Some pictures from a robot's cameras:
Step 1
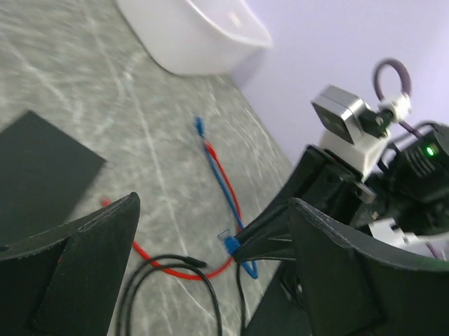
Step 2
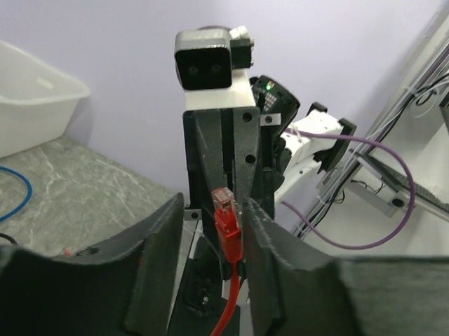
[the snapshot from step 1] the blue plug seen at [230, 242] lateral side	Right.
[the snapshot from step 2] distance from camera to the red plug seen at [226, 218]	13.8 centimetres.
